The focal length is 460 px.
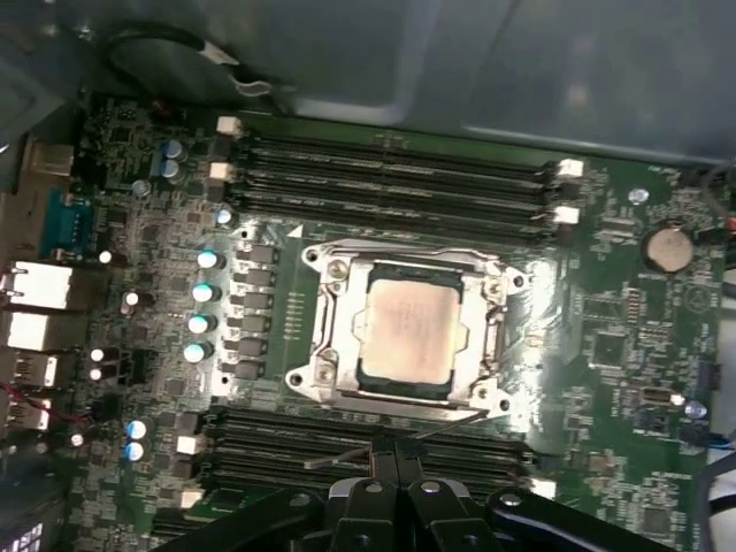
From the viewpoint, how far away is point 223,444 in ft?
0.659

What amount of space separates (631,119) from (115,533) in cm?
28.2

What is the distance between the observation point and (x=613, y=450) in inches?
8.18

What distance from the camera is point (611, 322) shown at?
0.210 metres

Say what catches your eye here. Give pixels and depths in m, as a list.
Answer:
- glossy green board (610, 335): 0.210 m
- cpu (405, 332): 0.201 m

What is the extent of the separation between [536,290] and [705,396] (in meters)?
0.093

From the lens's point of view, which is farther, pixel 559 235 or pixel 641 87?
pixel 559 235

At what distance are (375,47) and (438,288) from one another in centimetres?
10.0

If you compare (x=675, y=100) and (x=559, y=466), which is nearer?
(x=675, y=100)

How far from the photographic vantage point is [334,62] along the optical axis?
17.2 cm

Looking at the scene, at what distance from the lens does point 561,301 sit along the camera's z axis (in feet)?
0.690

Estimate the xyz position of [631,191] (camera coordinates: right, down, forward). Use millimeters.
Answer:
(125, -43, 213)

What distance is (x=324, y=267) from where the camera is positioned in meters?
0.205

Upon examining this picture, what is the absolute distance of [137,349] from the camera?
20.4 centimetres

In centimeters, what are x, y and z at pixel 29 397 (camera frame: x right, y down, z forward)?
(-14.2, 4.8, 19.0)

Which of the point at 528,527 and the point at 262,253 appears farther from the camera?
the point at 262,253

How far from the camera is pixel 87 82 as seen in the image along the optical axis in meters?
0.175

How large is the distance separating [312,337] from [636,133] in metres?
0.166
